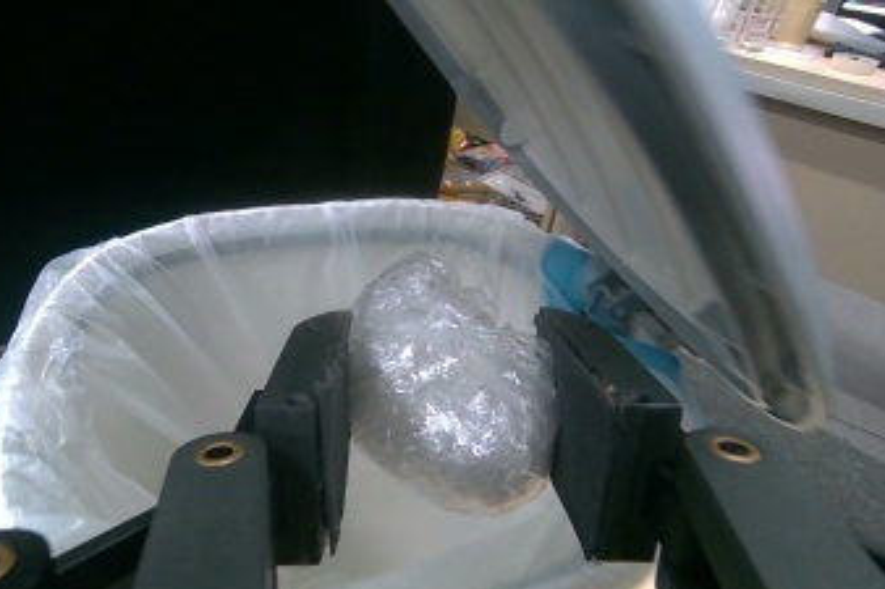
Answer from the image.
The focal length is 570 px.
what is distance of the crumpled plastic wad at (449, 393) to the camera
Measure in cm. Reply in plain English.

The camera sees the crumpled plastic wad at (449, 393) at a depth of 9.4cm.

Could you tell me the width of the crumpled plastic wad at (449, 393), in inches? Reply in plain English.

A grasp on the crumpled plastic wad at (449, 393) requires a jaw opening of about 1.7in.

